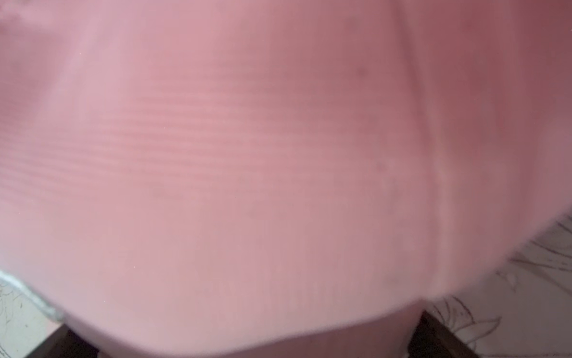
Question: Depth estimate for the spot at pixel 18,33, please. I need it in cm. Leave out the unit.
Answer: 4.9

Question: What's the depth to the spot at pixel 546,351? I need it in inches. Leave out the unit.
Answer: 4.4

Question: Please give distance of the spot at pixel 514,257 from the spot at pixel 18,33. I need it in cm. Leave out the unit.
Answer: 14.3

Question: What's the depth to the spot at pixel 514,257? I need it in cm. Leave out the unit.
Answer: 11.5

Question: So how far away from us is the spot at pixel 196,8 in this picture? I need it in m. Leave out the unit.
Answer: 0.046

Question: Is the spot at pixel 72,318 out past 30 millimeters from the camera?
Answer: yes

